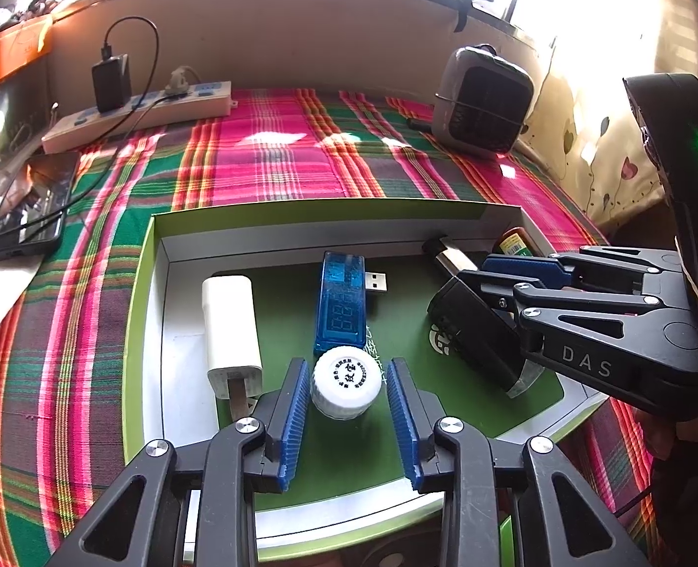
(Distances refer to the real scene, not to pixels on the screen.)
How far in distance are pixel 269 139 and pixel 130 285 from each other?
0.628 ft

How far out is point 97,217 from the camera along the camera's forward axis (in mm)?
162

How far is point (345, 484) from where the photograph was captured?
0.333ft

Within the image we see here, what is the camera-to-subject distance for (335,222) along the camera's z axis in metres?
0.16

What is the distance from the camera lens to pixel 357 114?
34.7 cm

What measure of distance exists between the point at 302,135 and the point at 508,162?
0.29 metres

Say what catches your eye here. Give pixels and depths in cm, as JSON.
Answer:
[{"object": "plaid cloth", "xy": [271, 159], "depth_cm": 23.1}, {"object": "small grey heater", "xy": [484, 96], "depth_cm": 27.4}, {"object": "power strip", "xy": [148, 110], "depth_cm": 24.2}, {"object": "small white bottle", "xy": [347, 383], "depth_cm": 11.1}, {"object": "white charger", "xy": [230, 327], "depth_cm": 10.0}, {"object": "black block", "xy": [474, 338], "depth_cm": 13.9}]

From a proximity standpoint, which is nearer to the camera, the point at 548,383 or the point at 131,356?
the point at 131,356

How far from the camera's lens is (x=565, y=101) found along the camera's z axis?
0.41m

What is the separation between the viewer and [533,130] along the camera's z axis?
1.598ft

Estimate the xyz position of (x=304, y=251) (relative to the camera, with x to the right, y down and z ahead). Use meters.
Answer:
(-0.025, -0.018, 0.170)

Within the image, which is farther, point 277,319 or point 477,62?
point 477,62

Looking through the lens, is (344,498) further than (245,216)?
No

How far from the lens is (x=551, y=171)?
424 millimetres

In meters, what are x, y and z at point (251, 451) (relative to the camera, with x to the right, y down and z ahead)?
(-0.026, 0.045, 0.070)

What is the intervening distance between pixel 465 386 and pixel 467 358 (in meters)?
0.02

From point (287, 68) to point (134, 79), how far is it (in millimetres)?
254

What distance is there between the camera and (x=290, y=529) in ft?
0.28
